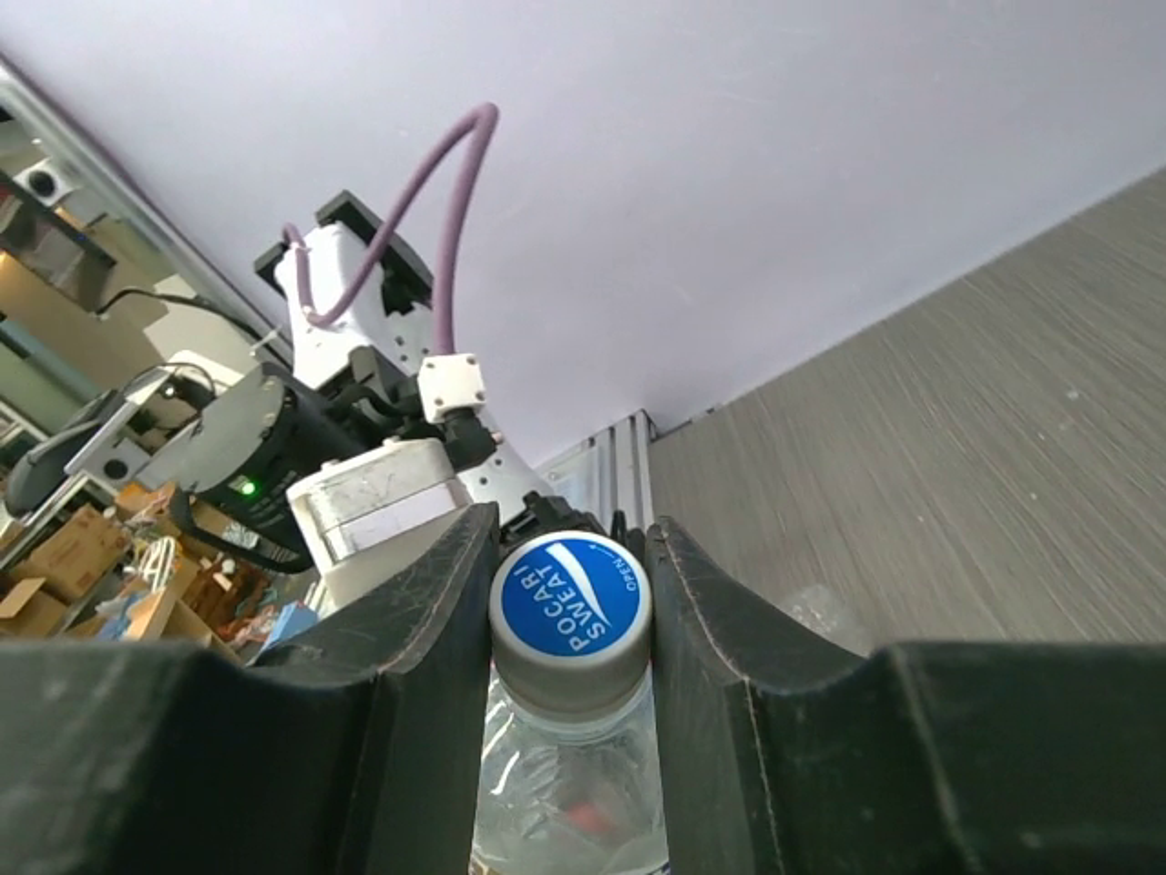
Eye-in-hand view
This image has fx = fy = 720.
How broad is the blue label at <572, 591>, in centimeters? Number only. 2
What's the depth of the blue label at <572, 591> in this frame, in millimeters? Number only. 124
